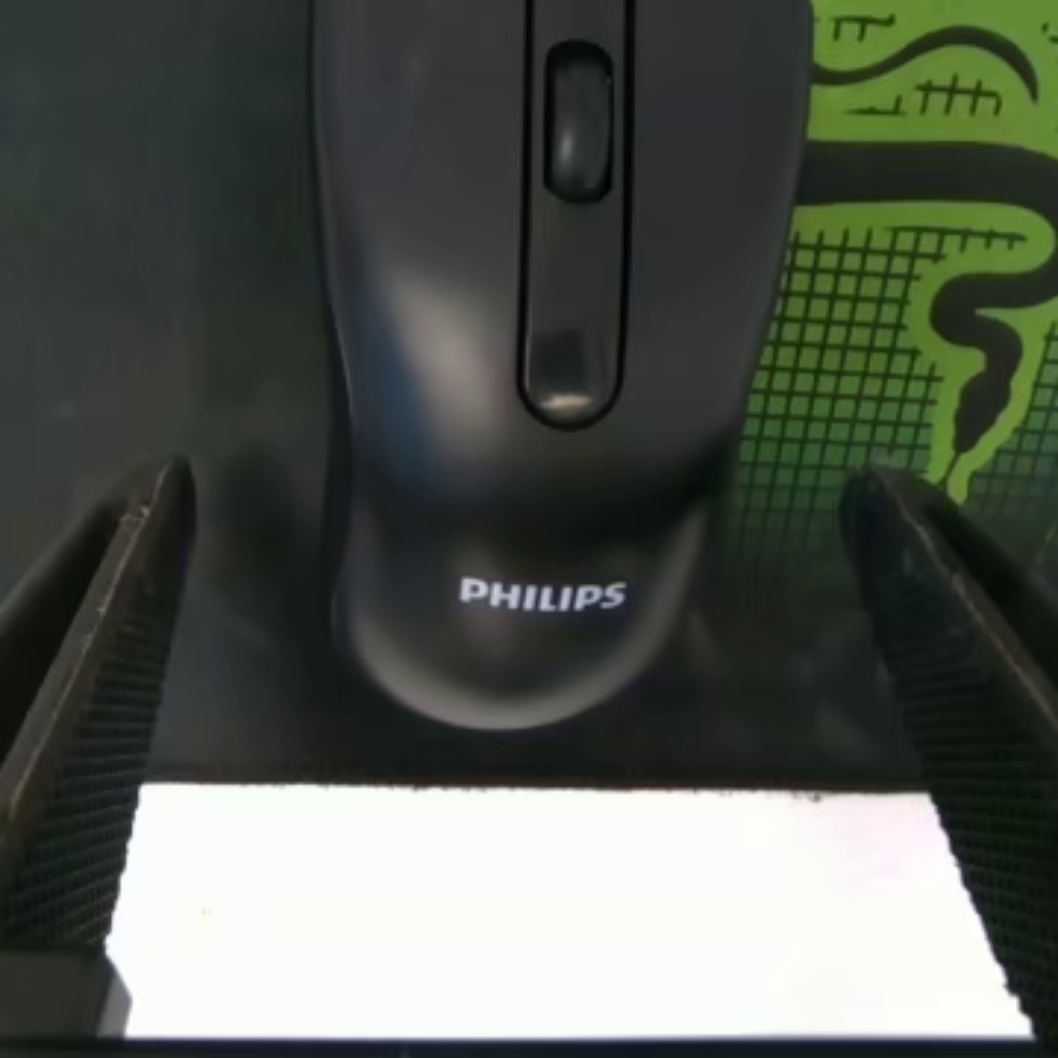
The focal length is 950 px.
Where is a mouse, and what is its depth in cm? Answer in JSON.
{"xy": [553, 324], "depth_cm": 9.8}
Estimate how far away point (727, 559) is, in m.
0.154
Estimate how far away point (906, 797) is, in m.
0.175
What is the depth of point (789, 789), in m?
0.172
